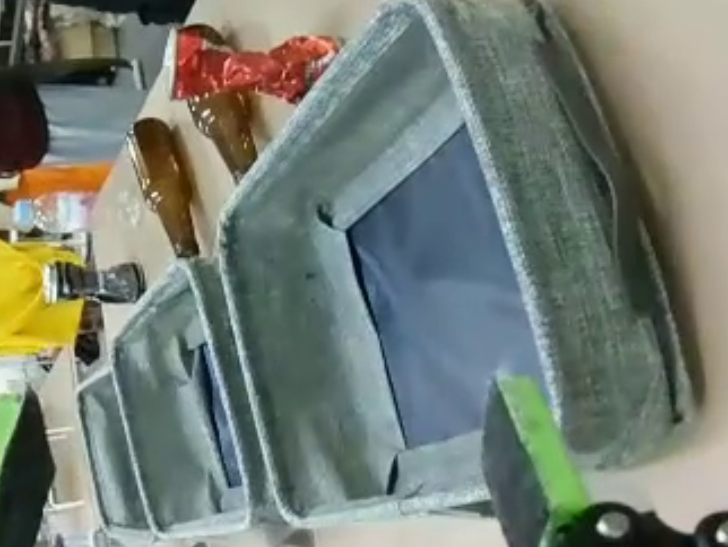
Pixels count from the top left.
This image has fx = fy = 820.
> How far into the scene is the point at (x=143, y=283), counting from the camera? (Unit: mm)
1081 millimeters
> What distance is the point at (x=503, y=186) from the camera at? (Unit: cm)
32.0 centimeters
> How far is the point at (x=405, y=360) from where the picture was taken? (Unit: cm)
53.1 centimeters
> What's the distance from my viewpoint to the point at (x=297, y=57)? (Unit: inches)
21.8 inches
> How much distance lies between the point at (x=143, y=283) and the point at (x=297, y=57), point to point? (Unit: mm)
607 millimeters
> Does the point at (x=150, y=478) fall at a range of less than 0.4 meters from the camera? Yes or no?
No
